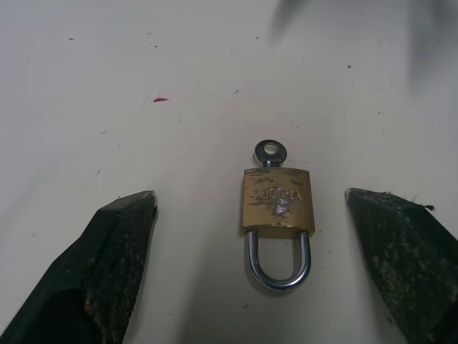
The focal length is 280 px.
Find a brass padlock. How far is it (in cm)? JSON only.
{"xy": [277, 193], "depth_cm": 9.4}
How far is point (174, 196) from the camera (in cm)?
10.8
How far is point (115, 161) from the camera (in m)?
0.116
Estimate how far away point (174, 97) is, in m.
0.135
